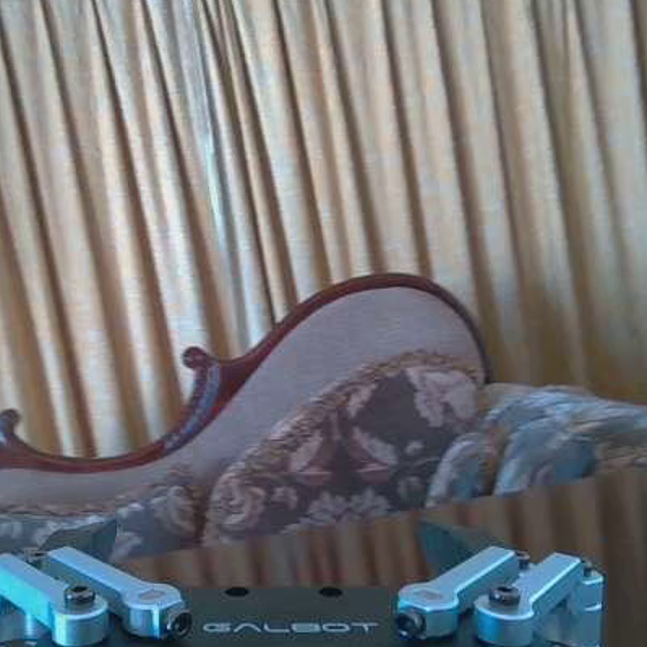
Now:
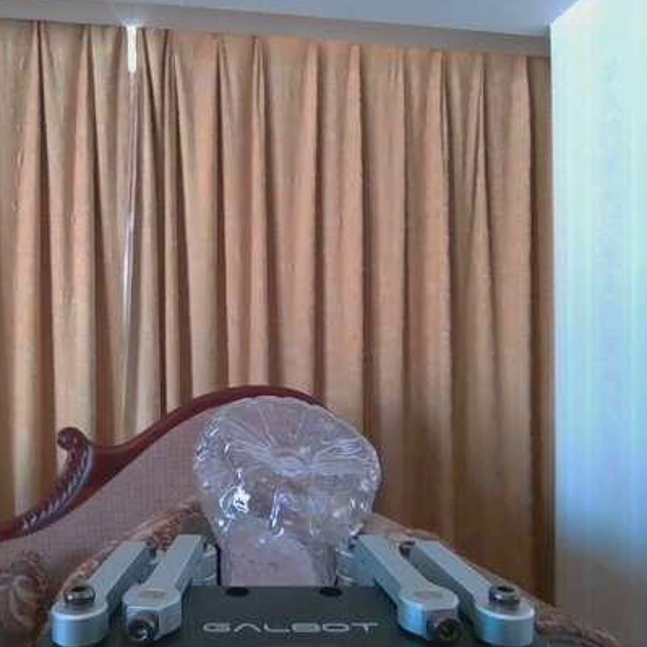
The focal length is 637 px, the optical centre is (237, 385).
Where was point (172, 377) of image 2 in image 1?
[277, 288]
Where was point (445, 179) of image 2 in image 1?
[530, 26]
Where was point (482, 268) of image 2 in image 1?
[585, 116]
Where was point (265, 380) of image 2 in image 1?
[370, 274]
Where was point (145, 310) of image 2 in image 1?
[239, 229]
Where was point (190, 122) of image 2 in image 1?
[250, 29]
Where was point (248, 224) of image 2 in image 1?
[327, 122]
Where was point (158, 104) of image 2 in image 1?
[214, 17]
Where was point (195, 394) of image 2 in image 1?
[302, 300]
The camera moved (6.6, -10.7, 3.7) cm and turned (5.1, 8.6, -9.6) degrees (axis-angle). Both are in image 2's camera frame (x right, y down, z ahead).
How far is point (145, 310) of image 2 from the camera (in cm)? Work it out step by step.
Match in image 1: (239, 229)
Lens distortion: small
With the camera's turn undone = (239, 229) rotated by (-5.1, -8.6, 9.6) degrees = (165, 281)
Shift in y = 281 - 310 = -29 px
Pixels from centre = 281 - 385 = -104 px
Depth = (focal length * move down - pixels from centre * move ahead) / shift = (637 * (-10.7) - (-104) * 3.7) / (-29) = (-6815.9 - (-384.8)) / (-29) = -6431.1 / (-29) = 221.8 cm
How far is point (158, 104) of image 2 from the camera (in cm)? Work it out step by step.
Match in image 1: (214, 17)
Lens distortion: small
With the camera's turn undone = (214, 17) rotated by (-5.1, -8.6, 9.6) degrees = (176, 79)
Shift in y = 79 - 104 = -25 px
Pixels from centre = 79 - 385 = -306 px
Depth = (focal length * move down - pixels from centre * move ahead) / shift = (637 * (-10.7) - (-306) * 3.7) / (-25) = (-6815.9 - (-1132.2)) / (-25) = -5683.7 / (-25) = 227.3 cm
